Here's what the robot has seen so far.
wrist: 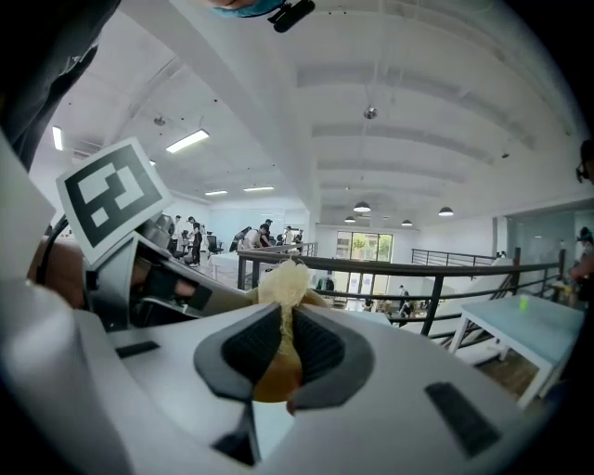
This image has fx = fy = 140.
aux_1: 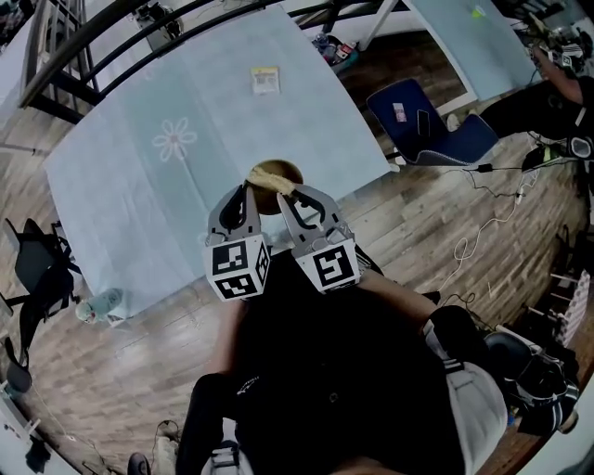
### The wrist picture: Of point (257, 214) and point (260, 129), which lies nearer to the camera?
Point (260, 129)

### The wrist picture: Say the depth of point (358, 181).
4.81 meters

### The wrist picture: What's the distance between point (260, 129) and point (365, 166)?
4.05 meters

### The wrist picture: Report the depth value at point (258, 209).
5.39 meters

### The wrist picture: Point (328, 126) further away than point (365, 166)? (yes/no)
No

